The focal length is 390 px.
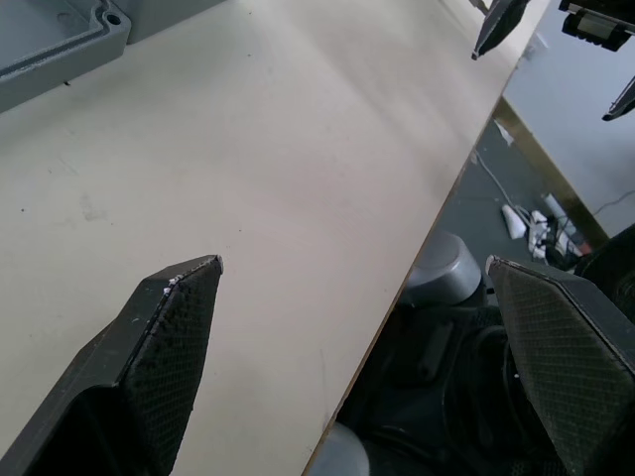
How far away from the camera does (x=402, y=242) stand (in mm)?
222

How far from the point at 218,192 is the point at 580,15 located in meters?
0.248

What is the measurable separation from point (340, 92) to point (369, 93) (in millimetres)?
27

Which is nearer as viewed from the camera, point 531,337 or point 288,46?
point 531,337

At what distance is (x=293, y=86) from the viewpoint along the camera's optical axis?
0.214 meters

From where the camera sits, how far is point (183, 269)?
8.4 cm

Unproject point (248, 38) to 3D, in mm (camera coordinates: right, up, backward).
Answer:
(-37, 107, -207)

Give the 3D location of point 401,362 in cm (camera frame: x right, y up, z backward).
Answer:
(6.8, -10.2, -31.7)

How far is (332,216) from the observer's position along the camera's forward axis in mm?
197

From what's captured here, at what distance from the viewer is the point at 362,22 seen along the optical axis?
283mm

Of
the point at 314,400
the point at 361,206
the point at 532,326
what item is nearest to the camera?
the point at 532,326

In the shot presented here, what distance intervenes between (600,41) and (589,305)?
0.260 meters

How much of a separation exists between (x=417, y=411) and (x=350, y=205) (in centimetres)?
16.9

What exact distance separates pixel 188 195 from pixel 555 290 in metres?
0.129

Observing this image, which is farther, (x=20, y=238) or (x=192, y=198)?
(x=192, y=198)

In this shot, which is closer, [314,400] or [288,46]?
[314,400]

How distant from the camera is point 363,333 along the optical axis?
0.593 ft

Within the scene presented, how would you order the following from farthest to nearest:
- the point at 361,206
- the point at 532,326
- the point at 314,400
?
the point at 361,206, the point at 314,400, the point at 532,326

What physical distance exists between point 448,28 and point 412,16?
0.058 meters

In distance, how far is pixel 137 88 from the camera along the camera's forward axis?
0.522 ft

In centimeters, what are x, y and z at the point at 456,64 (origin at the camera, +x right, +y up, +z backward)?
(12.7, 15.7, -35.3)

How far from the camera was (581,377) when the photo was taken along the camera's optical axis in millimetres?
65

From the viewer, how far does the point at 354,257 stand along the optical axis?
0.642ft
